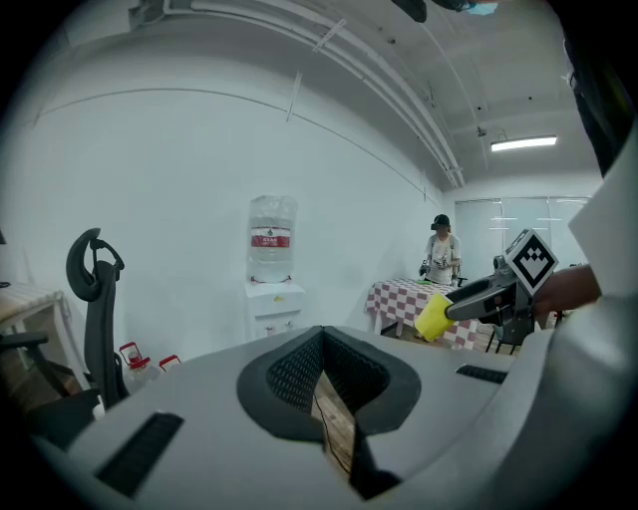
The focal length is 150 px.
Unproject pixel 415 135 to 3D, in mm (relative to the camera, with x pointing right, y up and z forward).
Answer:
(1624, 2044, 1920)

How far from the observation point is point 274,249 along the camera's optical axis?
0.700 metres

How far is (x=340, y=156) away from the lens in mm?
1192

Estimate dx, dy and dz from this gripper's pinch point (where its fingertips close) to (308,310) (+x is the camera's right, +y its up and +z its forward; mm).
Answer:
(-97, -370, 995)

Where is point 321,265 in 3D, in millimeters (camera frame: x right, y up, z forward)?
(9, -81, 1143)

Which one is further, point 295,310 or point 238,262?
point 238,262

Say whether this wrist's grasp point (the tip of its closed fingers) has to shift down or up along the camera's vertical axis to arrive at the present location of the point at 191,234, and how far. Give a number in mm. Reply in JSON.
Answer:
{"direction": "up", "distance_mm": 164}

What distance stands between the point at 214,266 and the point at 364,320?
144.1cm

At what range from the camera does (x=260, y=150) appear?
0.831 m

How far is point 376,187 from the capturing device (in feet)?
4.847

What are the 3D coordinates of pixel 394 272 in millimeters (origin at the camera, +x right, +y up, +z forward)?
(911, -216, 1740)

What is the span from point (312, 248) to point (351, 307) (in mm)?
699

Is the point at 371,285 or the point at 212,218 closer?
the point at 212,218

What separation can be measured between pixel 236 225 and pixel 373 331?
1748mm

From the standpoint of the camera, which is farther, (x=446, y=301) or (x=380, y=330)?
(x=380, y=330)

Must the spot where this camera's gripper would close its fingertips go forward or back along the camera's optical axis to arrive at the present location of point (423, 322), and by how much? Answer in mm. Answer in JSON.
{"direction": "forward", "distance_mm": 108}

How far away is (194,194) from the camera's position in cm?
65.4

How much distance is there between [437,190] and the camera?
2.743 m

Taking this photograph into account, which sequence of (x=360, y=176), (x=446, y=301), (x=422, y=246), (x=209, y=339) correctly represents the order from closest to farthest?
1. (x=446, y=301)
2. (x=209, y=339)
3. (x=360, y=176)
4. (x=422, y=246)

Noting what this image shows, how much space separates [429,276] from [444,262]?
9.46 inches

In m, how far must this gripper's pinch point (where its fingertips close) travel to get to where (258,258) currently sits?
0.656

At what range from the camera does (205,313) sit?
0.720m

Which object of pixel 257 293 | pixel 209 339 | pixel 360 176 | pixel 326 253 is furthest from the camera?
pixel 360 176

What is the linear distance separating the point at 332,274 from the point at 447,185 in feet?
12.455

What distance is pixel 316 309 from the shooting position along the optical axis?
114.6 centimetres

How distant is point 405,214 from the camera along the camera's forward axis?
72.79 inches

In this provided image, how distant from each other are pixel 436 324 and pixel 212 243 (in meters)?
0.967
